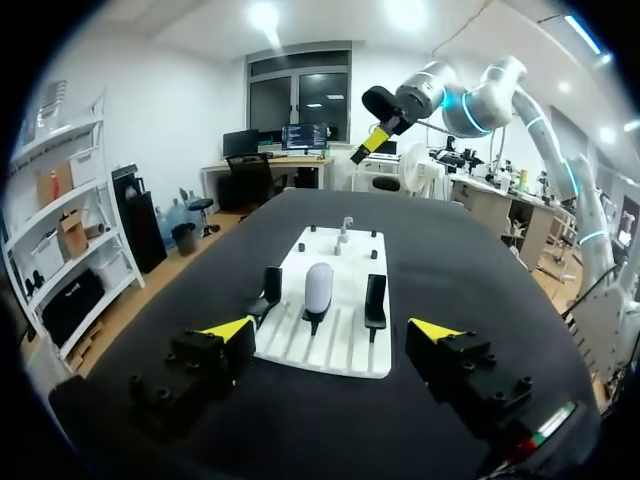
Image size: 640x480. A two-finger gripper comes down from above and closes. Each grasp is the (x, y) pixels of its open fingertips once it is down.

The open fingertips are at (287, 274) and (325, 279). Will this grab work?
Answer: No

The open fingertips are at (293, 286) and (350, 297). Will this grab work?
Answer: Yes

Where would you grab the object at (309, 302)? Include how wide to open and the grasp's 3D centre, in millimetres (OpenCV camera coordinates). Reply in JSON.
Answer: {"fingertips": [[296, 296], [340, 304]], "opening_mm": 47, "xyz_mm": [-12, 58, 212]}

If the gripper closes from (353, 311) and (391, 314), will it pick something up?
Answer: Yes

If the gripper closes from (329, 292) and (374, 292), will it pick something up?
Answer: No

